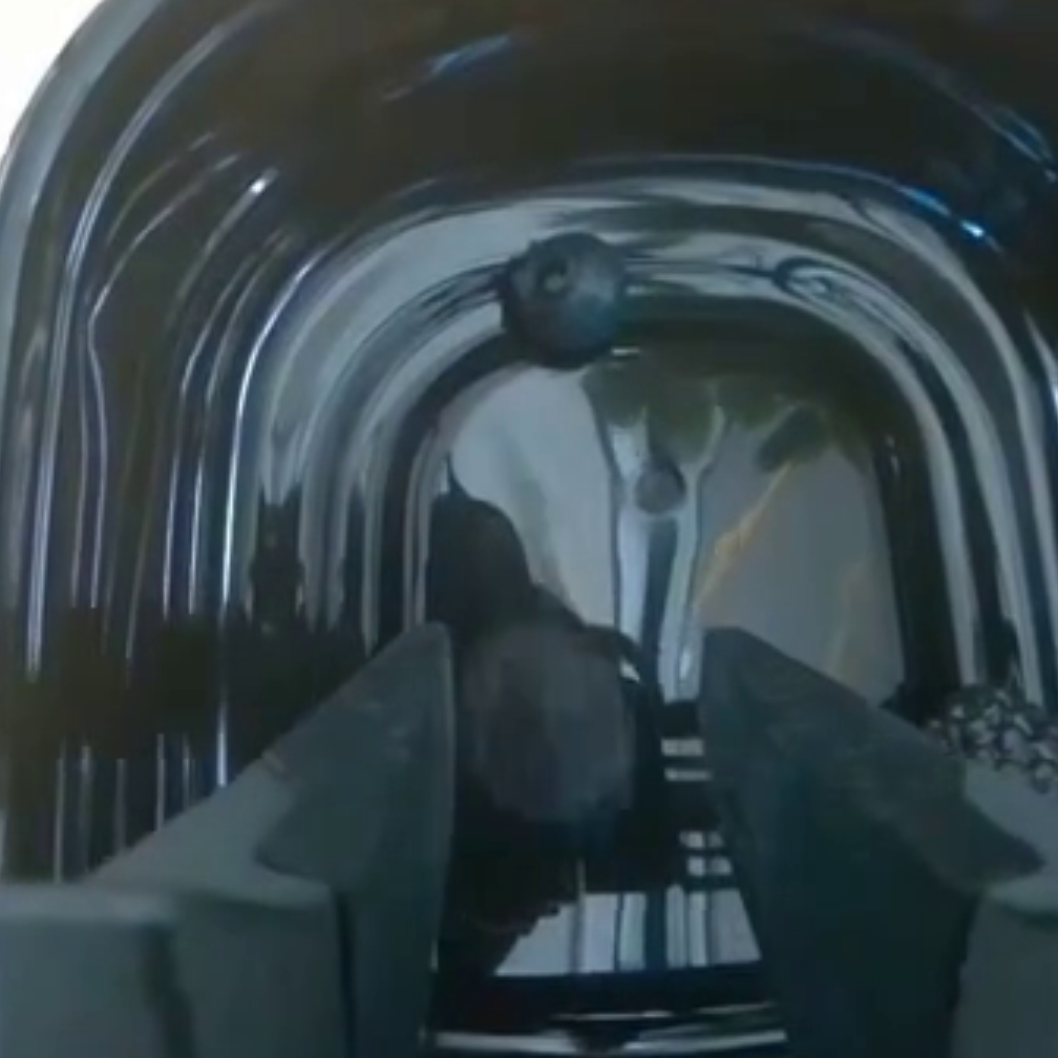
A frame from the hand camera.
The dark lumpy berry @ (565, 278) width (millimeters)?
16 millimeters, roughly.
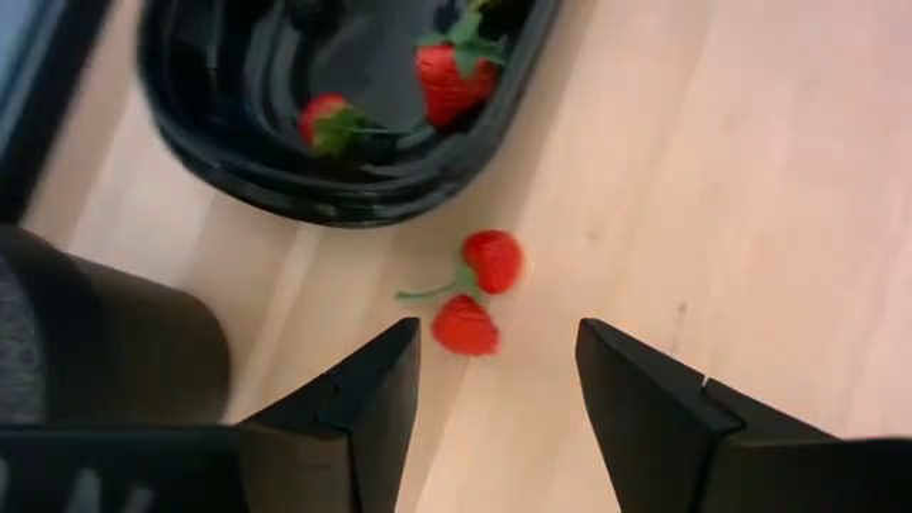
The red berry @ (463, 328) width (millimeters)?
26 millimeters, roughly.
